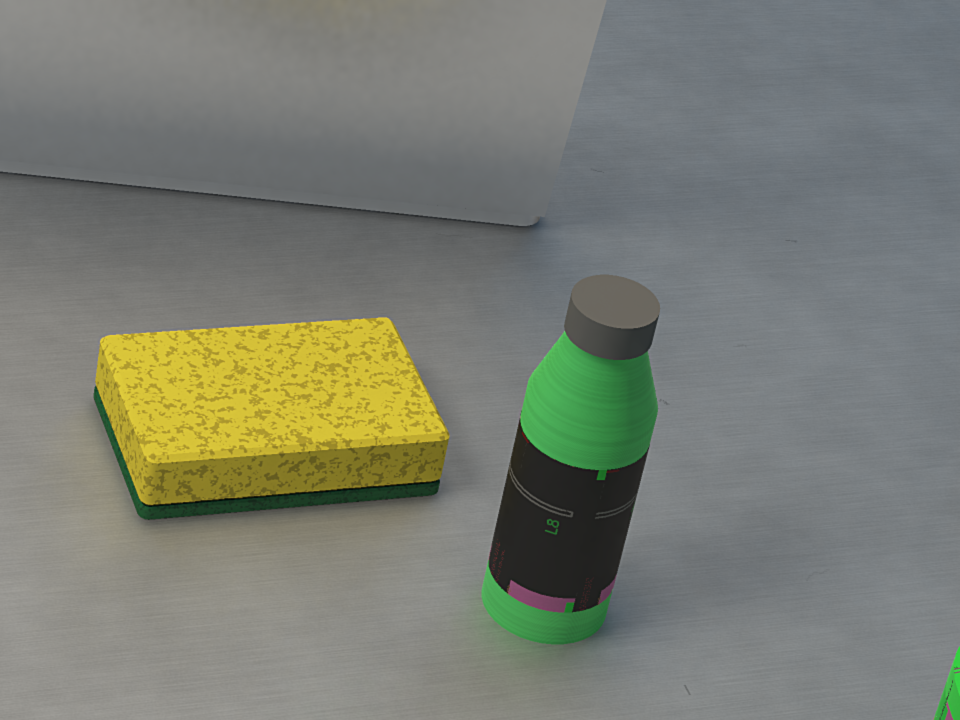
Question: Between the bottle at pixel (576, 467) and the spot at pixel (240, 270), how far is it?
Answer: 24 cm

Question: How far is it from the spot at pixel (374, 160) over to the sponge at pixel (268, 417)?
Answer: 18 cm

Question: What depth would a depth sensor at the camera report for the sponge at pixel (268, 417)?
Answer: 116 cm

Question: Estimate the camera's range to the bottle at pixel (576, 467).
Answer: 108 cm

